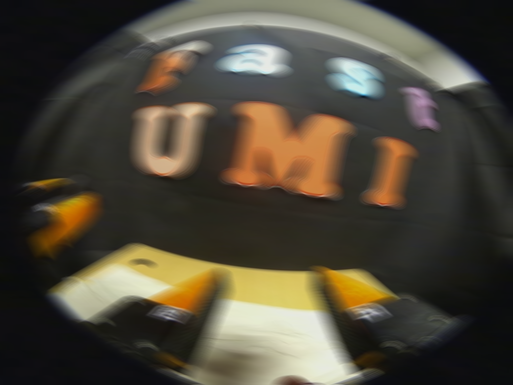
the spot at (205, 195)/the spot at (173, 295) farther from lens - the spot at (205, 195)
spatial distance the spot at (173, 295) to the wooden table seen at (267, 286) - 21 inches
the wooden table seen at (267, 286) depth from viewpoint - 21 inches
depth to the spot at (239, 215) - 22 inches
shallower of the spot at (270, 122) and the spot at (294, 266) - the spot at (270, 122)
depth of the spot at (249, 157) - 21 inches
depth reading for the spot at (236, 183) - 21 inches
